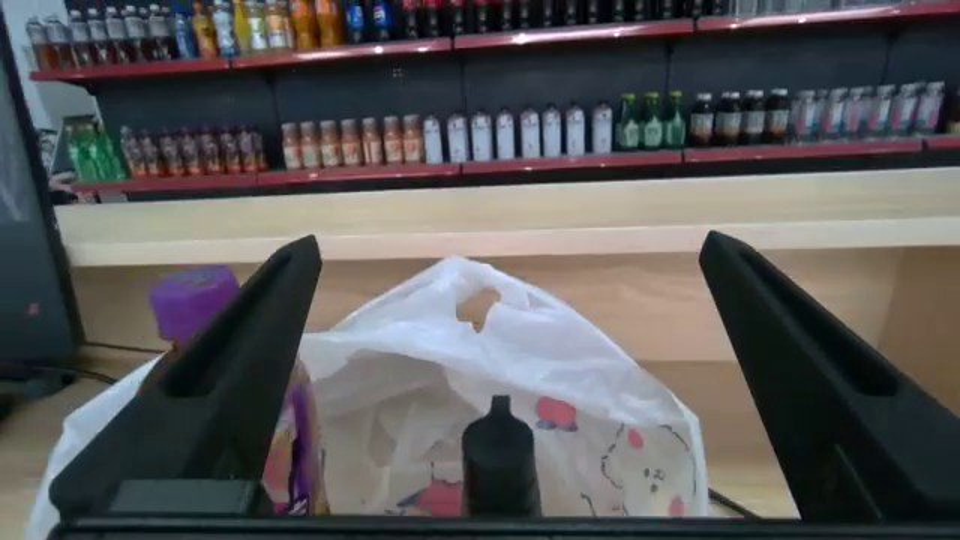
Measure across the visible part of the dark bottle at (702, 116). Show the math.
Physical size: about 17.6 cm
Opposite edges: (702, 93), (702, 146)
Size in the image = 146 - 93 = 53 px
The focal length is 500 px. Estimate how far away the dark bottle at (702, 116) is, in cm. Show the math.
Distance = focal length * physical size / size in the image = 500 * 17.6 / 53 = 166.0 cm
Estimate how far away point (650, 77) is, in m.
1.840
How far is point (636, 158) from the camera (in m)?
1.758
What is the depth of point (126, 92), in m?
1.856
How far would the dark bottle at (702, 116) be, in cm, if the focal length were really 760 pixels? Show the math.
Distance = focal length * physical size / size in the image = 760 * 17.6 / 53 = 252.4 cm
